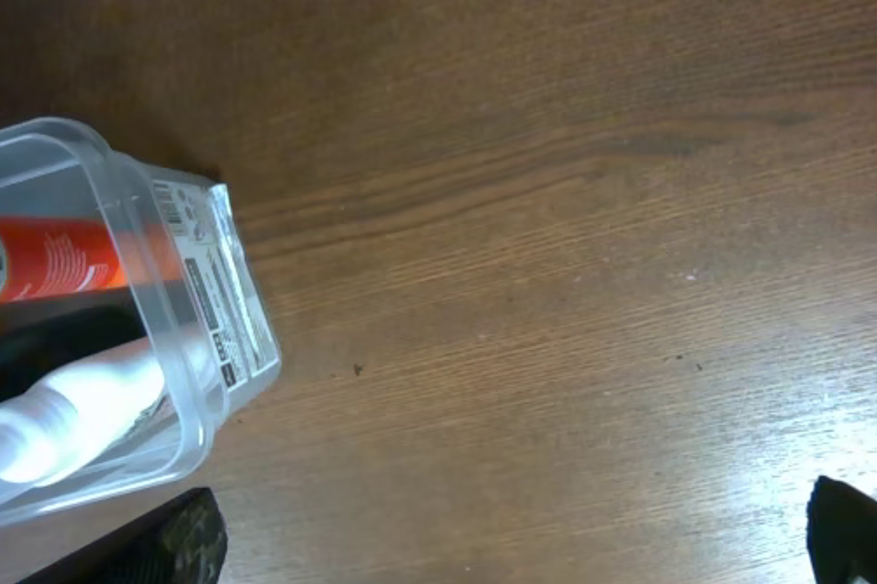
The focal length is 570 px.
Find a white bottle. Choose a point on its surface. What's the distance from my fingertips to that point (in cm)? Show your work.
Where the fingertips would meet: pixel (491, 521), depth ≈ 9.5 cm
White bottle: pixel (46, 431), depth ≈ 19.1 cm
Forward = object depth − fingertip depth = 19.1 − 9.5 = 9.6 cm
Right of the fingertips ≈ -15.2 cm
Down from the fingertips ≈ 0.5 cm
Distance = √(forward² + right² + down²) = √(9.6² + (-15.2)² + 0.5²) = 18.0 cm
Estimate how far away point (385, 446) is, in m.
0.304
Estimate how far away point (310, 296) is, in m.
0.293
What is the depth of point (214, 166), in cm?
28.6
